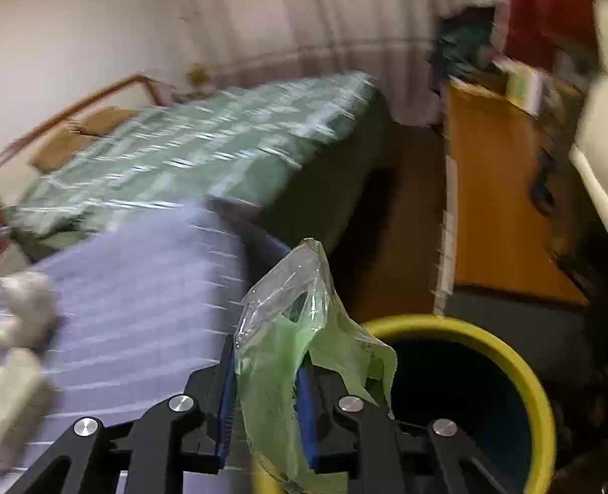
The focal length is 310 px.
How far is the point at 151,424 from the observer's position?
6.1cm

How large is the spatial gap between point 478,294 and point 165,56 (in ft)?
11.403

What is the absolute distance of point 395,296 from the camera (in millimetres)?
1213

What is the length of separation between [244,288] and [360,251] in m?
1.187

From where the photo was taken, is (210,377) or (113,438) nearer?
(113,438)

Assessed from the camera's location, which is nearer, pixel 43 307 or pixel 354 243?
pixel 43 307

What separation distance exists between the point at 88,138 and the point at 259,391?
2.488 meters

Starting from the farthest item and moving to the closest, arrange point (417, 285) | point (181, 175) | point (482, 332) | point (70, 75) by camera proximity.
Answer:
point (70, 75)
point (417, 285)
point (181, 175)
point (482, 332)

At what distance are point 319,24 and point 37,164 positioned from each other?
2546 mm

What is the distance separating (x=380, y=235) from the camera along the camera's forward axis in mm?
1516

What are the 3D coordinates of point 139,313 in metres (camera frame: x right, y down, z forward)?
(-0.156, 0.063, 0.261)

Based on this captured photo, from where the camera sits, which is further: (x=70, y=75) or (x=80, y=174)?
(x=70, y=75)

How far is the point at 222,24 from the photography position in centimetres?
243.0

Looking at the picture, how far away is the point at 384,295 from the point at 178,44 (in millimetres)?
3305

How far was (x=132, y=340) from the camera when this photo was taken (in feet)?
0.778

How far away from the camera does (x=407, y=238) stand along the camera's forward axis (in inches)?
57.53

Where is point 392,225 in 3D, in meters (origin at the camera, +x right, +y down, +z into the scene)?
(0.458, -0.115, 1.562)

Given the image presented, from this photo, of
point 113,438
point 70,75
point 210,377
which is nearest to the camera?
point 113,438

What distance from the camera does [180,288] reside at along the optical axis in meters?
0.277

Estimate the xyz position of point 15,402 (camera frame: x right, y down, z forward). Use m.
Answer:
(-0.250, 0.135, 0.155)

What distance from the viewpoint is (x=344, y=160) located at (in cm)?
121.9

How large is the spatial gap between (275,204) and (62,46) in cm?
261.8

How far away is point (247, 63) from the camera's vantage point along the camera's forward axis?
8.703ft
